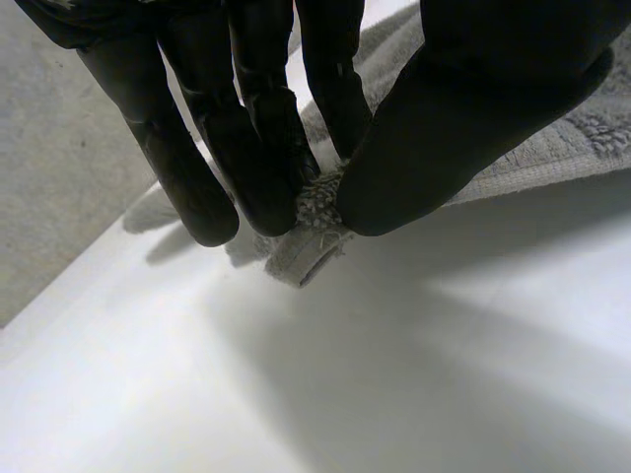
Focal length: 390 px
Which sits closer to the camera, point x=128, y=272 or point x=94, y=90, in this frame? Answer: point x=128, y=272
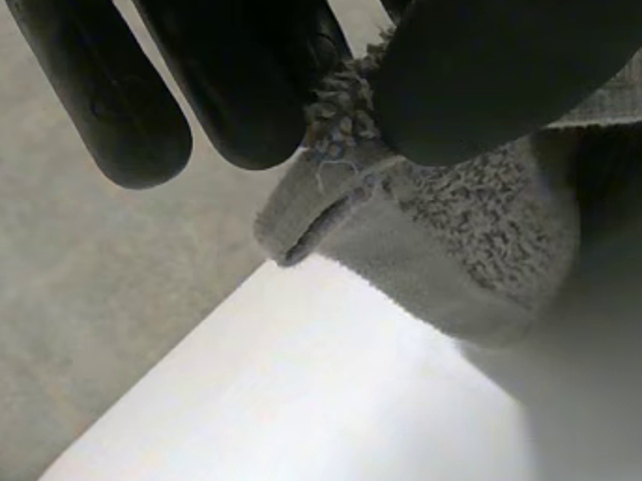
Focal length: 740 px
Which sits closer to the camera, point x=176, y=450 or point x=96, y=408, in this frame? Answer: point x=176, y=450
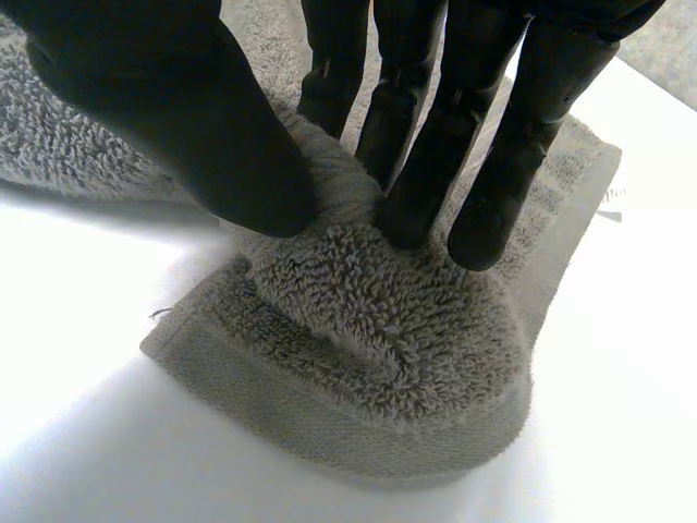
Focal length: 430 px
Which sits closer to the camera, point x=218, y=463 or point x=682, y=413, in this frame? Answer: point x=218, y=463
